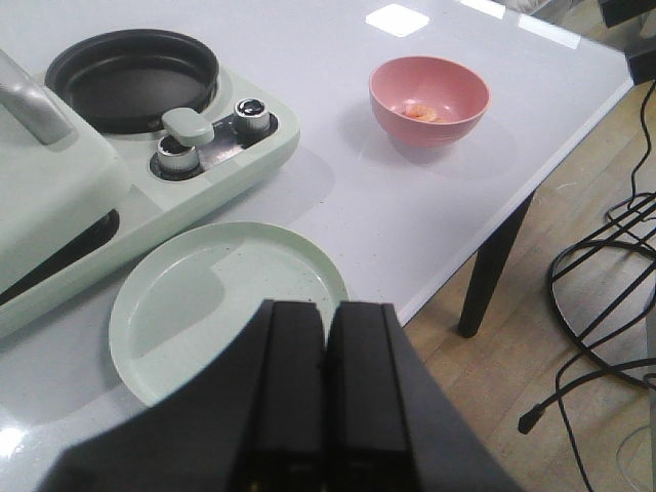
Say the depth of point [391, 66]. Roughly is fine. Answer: Depth: 59 cm.
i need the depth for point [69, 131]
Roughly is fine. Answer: 36 cm or so.
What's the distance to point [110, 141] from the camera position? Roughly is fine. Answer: Maybe 46 cm.
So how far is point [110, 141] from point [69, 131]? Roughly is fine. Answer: About 11 cm, straight-line.
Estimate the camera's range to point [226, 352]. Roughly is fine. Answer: Estimated at 9 cm.
